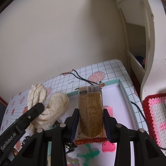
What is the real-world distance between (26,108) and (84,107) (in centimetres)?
45.2

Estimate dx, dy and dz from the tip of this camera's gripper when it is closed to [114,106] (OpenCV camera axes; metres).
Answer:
(0.071, 0.015, 0.063)

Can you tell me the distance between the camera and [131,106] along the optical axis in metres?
0.146

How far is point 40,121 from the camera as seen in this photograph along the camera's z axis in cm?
11.6

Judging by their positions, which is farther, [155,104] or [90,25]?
[90,25]

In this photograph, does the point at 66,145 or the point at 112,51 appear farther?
the point at 112,51

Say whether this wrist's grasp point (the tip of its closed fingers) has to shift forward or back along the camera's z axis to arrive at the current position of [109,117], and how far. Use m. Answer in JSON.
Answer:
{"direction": "back", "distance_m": 0.037}

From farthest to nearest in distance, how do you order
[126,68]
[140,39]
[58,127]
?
1. [126,68]
2. [140,39]
3. [58,127]

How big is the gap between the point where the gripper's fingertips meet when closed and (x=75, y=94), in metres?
0.136

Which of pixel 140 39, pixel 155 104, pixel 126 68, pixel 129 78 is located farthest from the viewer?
pixel 126 68

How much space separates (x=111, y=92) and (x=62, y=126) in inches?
7.32

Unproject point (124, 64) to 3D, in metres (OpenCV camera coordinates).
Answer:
(0.249, -0.120, 0.427)

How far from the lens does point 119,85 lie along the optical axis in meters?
0.221

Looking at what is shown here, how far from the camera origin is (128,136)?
0.162ft

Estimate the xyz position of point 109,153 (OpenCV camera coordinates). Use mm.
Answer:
(55, 154, 112)

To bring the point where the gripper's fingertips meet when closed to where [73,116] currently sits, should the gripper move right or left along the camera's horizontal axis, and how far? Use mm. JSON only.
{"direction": "left", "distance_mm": 26}

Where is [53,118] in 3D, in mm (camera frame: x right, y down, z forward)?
(-55, 63, 125)

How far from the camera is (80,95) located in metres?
0.121

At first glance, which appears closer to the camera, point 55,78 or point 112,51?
point 112,51

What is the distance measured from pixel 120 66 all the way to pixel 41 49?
17.43 inches

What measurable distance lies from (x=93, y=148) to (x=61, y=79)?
0.335m

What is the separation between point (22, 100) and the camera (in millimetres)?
460

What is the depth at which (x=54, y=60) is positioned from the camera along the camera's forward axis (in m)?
0.451

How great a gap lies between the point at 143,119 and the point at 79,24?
44.2 cm

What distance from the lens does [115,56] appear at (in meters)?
0.405

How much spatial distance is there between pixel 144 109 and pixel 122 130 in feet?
0.509

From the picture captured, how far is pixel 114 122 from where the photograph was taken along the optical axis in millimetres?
78
